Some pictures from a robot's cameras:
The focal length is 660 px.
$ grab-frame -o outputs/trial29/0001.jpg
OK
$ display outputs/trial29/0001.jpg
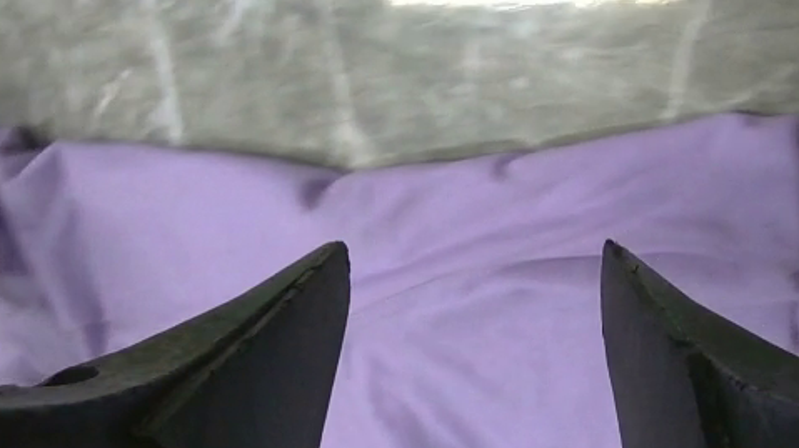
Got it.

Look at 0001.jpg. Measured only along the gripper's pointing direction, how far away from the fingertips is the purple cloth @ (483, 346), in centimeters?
4.0 centimeters more.
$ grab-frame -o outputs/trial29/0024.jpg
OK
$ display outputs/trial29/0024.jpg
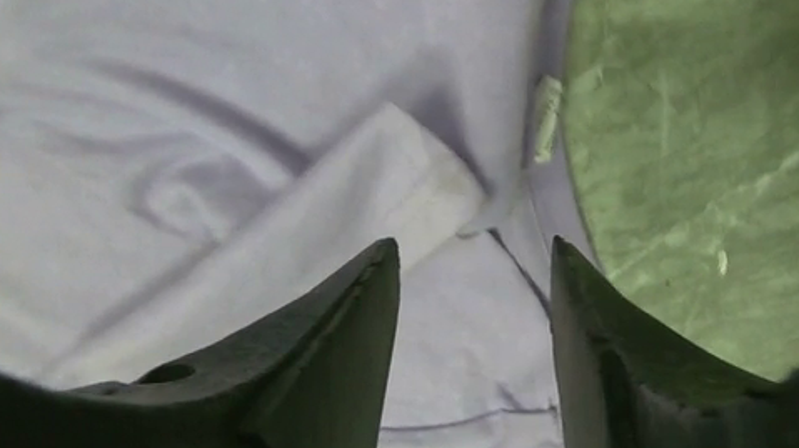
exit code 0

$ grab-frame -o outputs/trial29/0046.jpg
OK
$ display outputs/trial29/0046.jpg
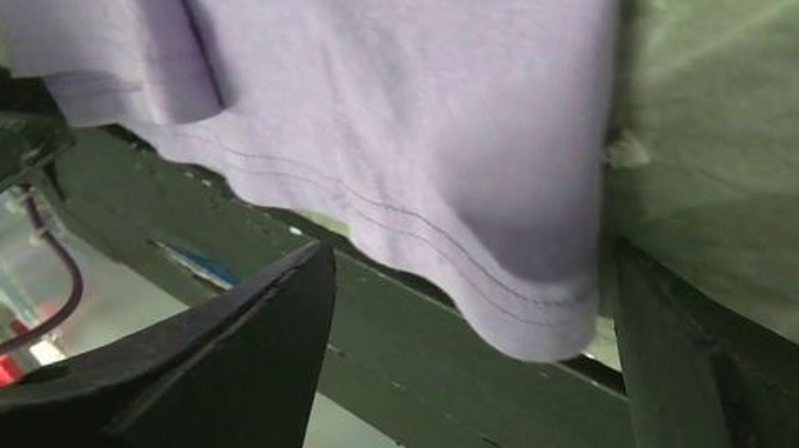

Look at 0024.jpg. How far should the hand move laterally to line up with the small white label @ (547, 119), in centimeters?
Just about 2.3 centimeters to the right.
